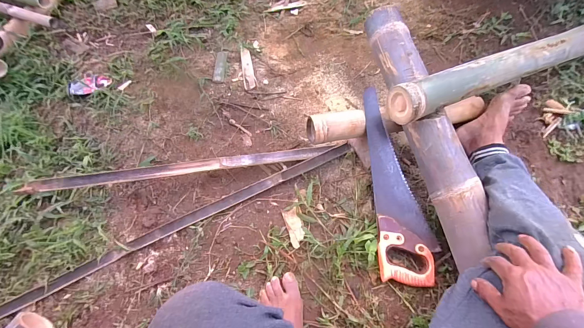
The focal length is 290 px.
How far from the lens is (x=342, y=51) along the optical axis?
3.335 feet

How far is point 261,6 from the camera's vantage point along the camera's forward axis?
3.809 ft

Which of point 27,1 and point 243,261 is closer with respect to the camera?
point 243,261

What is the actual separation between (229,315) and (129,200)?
0.661m

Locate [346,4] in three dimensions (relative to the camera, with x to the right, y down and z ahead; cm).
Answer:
(21.6, -63.5, 113.5)

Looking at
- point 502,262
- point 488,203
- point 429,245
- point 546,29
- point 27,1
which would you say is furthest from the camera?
point 27,1

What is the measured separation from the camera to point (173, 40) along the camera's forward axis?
1063 millimetres

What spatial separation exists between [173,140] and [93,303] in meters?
0.450

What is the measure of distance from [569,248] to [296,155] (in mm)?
554

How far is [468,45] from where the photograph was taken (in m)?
0.988

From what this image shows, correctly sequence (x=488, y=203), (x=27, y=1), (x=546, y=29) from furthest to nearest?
(x=27, y=1)
(x=546, y=29)
(x=488, y=203)

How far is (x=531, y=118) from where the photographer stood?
32.34 inches

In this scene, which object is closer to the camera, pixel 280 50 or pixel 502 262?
pixel 502 262

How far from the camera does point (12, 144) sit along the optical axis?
2.823 feet

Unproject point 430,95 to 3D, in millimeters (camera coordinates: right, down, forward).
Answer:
(280, -138, 576)

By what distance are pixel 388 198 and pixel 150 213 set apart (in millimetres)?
603

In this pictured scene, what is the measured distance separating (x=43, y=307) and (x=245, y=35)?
997 mm

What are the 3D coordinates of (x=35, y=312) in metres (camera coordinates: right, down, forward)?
(-0.586, 0.341, 0.653)

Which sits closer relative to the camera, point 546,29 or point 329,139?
point 329,139

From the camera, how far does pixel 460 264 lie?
565 mm

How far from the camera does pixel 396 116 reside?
612 millimetres

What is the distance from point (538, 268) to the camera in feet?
1.312

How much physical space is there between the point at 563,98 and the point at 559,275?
71.2cm
